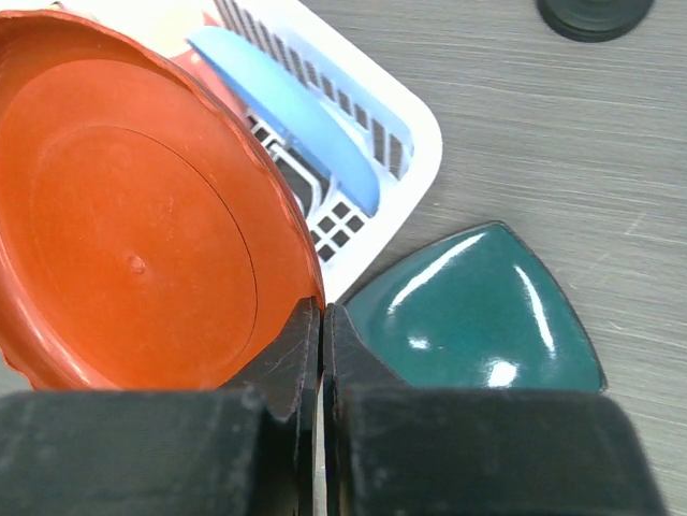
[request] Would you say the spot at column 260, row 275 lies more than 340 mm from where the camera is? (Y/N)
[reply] N
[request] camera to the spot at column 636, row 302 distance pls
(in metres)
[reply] 0.414 m
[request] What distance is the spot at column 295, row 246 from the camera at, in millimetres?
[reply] 143 mm
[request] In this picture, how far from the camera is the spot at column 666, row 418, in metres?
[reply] 0.394 m
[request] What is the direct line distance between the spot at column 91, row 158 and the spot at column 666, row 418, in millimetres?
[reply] 462 mm
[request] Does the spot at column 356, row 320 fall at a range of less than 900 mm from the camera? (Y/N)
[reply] Y
